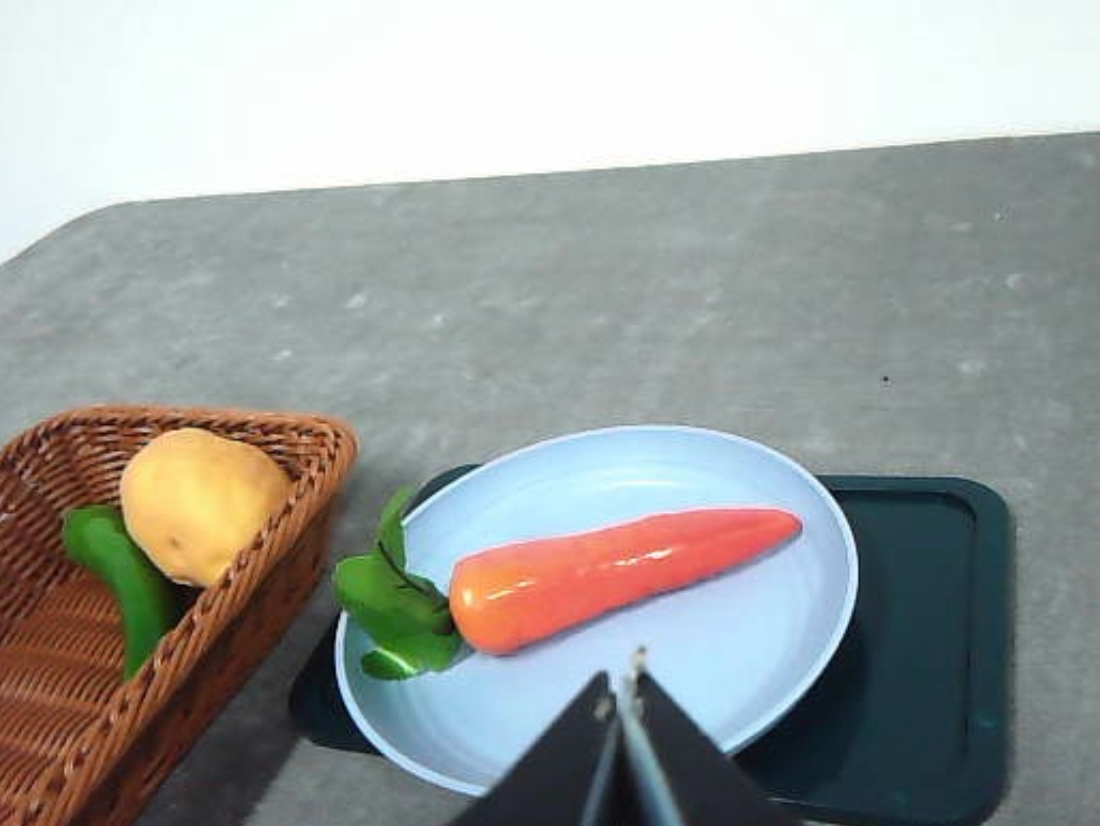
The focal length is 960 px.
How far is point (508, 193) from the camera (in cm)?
77.2
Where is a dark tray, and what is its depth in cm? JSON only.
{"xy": [895, 739], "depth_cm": 32.2}
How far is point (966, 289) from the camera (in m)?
0.530
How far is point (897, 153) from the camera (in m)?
0.680
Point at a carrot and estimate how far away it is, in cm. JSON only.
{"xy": [521, 593], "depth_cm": 35.6}
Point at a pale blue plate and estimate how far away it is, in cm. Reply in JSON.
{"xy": [739, 643], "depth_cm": 35.9}
